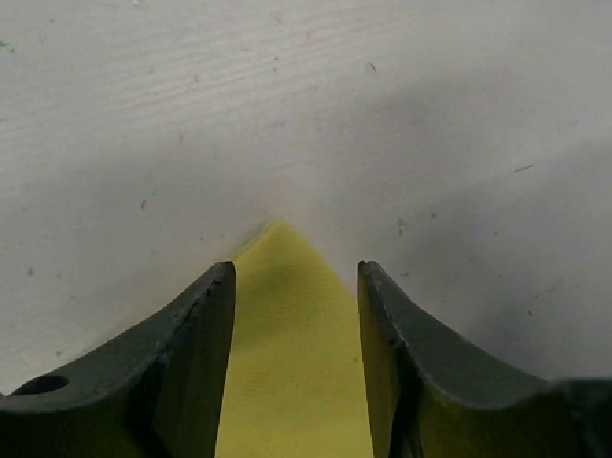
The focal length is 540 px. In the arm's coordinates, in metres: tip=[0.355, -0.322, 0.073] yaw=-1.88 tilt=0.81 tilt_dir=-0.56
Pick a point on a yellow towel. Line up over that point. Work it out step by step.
Yellow towel: pixel (295, 429)
Where the gripper would land: (265, 235)
Gap right in the image ~ 0.012 m
Gap up in the image ~ -0.081 m
Image right, in the arm's axes = (cos(yaw), sin(yaw)) = (cos(-1.88), sin(-1.88)) = (-0.304, -0.953)
Image up, in the arm's axes = (-sin(yaw), cos(yaw)) = (0.953, -0.304)
Move = gap right * image right + gap up * image up = 0.012 * (-0.304, -0.953) + (-0.081) * (0.953, -0.304) = (-0.081, 0.013) m
Target = tip + move = (0.355, -0.322) + (-0.081, 0.013) = (0.274, -0.309) m
Length of the move = sqrt((-0.081)**2 + 0.013**2) = 0.082 m
Lined up before the move (within 0.02 m)? 0.082 >= 0.02, so no
